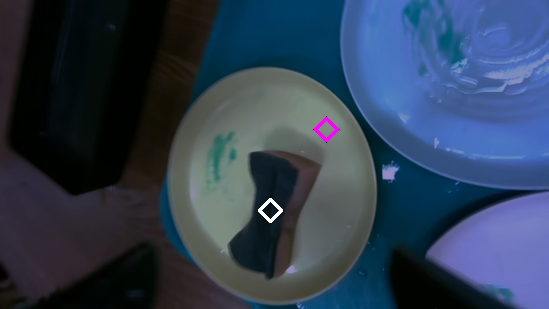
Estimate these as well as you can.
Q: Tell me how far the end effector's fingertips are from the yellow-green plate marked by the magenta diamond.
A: 13.8 cm
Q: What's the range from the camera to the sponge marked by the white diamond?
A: 20.7 cm
